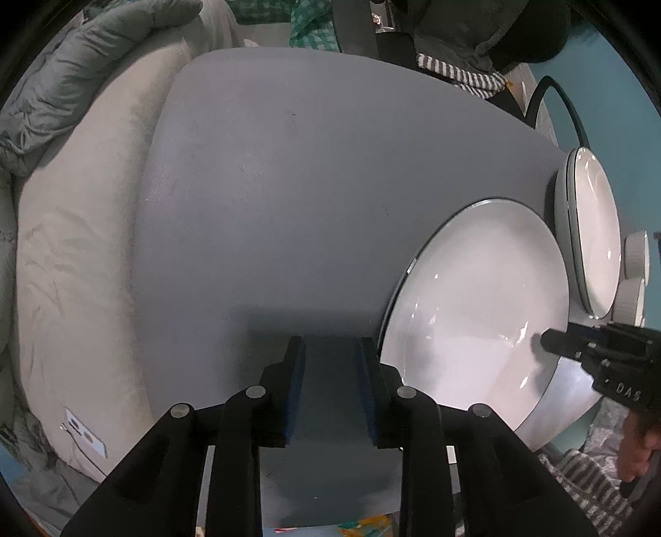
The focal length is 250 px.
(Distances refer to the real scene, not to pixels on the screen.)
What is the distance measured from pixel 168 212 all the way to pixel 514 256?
7.58 inches

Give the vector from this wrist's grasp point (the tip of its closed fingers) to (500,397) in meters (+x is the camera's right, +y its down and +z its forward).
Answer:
(0.123, 0.050, 0.001)

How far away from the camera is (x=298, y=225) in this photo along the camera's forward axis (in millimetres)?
111

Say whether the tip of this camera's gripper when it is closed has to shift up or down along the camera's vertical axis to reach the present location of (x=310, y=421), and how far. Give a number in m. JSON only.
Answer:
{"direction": "down", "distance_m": 0.042}

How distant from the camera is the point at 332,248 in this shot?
114 millimetres

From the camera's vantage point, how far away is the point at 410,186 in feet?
0.384

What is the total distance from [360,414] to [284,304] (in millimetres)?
75

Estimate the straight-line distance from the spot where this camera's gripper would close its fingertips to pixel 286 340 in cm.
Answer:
2.5

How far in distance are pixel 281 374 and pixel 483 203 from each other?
136mm

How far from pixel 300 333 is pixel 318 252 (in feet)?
0.126

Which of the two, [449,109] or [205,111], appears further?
[449,109]

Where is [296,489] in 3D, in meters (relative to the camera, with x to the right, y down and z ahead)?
(-0.020, 0.140, 0.122)

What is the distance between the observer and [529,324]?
0.431ft

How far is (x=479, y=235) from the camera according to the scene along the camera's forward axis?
0.388 ft

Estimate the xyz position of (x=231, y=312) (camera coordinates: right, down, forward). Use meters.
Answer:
(-0.044, 0.016, 0.109)

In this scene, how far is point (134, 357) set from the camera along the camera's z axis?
0.337ft

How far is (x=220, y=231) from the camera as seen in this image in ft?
0.346

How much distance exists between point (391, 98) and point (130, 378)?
0.713 ft

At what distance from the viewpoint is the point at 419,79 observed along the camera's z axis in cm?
11.4

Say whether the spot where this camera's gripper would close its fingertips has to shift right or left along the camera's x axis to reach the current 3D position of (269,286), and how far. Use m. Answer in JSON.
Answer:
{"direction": "left", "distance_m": 0.025}

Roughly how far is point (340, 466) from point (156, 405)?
116 mm

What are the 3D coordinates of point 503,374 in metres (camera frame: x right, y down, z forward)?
(0.119, 0.066, 0.131)

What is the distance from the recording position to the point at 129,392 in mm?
103

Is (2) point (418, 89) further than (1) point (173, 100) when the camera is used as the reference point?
Yes

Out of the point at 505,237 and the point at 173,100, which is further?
the point at 505,237
